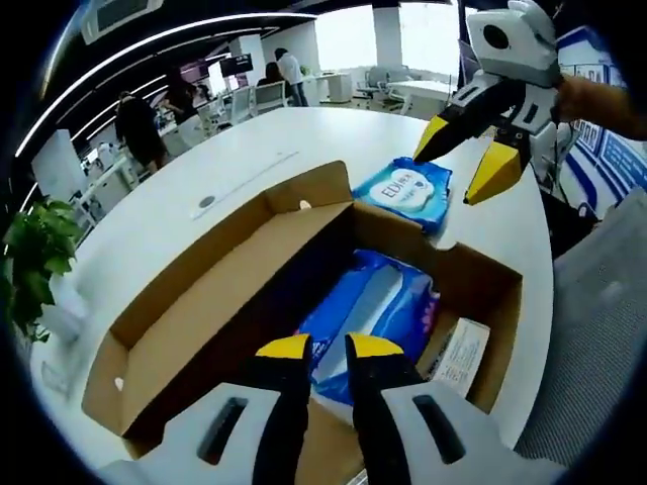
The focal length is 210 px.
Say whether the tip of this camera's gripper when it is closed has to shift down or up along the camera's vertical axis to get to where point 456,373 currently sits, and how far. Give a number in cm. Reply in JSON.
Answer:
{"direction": "down", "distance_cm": 3.1}

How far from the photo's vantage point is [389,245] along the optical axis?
173mm

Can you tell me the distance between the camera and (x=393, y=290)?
149mm

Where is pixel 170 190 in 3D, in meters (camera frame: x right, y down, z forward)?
(-0.458, -0.145, 0.472)

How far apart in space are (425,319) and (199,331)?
0.536 ft

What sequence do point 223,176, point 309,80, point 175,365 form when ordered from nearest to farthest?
point 175,365
point 223,176
point 309,80

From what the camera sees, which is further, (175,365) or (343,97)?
(343,97)

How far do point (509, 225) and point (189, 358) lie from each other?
1.357 ft

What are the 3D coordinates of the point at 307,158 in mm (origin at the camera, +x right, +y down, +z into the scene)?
(-51, -185, 449)

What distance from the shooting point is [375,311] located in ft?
0.46

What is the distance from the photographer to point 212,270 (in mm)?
229

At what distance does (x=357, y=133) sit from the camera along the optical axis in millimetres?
531

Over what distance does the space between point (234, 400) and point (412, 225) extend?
15.0cm

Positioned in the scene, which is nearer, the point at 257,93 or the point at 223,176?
the point at 223,176

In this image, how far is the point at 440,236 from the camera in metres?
0.26

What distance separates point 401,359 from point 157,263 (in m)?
0.39

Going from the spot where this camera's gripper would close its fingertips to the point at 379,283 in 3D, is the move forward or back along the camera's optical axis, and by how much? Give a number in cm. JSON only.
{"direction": "forward", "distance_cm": 3.1}

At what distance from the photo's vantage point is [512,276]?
0.360ft

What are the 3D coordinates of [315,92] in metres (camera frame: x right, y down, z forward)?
(-0.298, -2.997, 3.551)

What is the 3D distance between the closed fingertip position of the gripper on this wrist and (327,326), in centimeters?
1.9

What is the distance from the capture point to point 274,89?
2310mm

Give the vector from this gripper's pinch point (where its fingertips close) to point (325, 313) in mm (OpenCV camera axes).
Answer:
(-2, 2, 25)

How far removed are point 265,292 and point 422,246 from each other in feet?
0.39

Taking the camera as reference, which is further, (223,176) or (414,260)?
(223,176)

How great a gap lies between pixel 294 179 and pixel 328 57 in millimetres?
5844

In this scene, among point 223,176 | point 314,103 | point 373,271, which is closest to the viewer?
point 373,271

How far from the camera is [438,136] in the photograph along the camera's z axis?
0.459 feet
